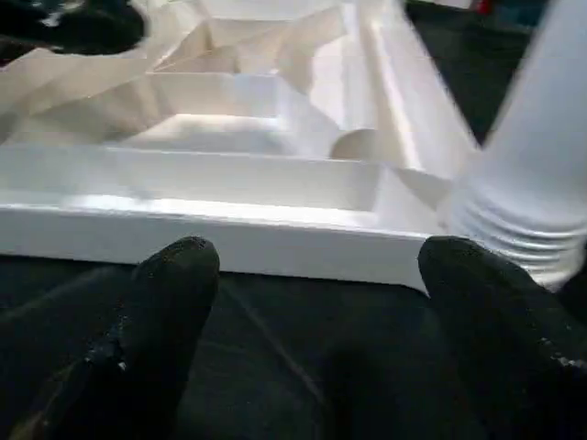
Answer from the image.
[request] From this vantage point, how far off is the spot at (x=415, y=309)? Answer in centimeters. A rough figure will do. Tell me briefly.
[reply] The estimated depth of the spot at (x=415, y=309) from the camera is 21 cm.
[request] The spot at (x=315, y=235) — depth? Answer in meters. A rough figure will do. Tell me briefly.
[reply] The spot at (x=315, y=235) is at a depth of 0.18 m.
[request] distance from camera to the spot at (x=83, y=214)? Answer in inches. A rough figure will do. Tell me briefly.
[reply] Measured from the camera, the spot at (x=83, y=214) is 8 in away.
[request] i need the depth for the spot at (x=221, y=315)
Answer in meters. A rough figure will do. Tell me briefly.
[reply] From the viewpoint of this photo, the spot at (x=221, y=315) is 0.21 m away.
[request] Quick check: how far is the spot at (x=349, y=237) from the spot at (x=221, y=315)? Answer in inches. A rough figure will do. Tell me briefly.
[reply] The distance of the spot at (x=349, y=237) from the spot at (x=221, y=315) is about 3 in.
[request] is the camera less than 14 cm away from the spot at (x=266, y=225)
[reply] Nope
